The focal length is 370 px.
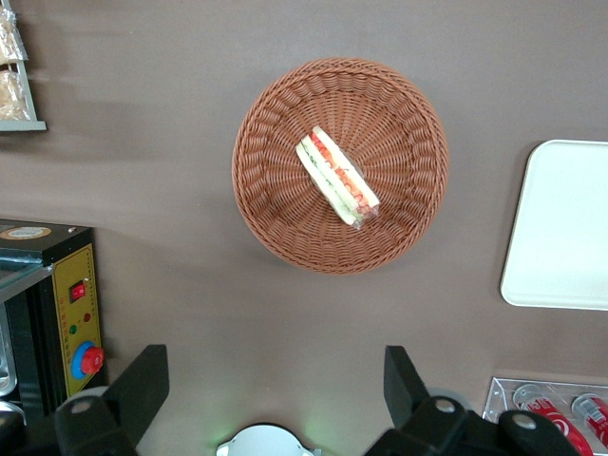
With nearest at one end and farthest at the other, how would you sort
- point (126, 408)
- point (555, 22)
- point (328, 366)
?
point (126, 408)
point (555, 22)
point (328, 366)

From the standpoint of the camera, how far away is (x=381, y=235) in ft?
1.837

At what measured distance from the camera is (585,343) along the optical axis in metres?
0.629

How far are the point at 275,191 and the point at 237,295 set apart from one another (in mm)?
195

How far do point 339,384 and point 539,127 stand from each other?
52.7 centimetres

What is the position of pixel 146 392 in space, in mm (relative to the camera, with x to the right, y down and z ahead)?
(-56, 56, 128)

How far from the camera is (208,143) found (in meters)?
0.549

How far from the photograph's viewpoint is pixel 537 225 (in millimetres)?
569

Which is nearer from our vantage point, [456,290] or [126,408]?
[126,408]

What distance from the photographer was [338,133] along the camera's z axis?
517 millimetres

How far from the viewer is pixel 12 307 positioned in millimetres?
487

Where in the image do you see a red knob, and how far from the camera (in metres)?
[92,360], 0.589 metres

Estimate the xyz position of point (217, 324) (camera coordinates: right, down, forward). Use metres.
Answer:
(-0.155, 0.159, 0.639)

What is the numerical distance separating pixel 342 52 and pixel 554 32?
28.5cm

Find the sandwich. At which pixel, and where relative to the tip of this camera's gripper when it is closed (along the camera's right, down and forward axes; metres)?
(337, 177), offset (0.051, -0.123, 0.302)

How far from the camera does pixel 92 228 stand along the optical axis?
59.3cm

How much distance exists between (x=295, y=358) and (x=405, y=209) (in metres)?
0.325

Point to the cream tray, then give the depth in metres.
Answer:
(564, 223), 0.567 metres

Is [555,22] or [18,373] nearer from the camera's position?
[555,22]

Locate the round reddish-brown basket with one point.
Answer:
[275, 227]

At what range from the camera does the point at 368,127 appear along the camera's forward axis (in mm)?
517
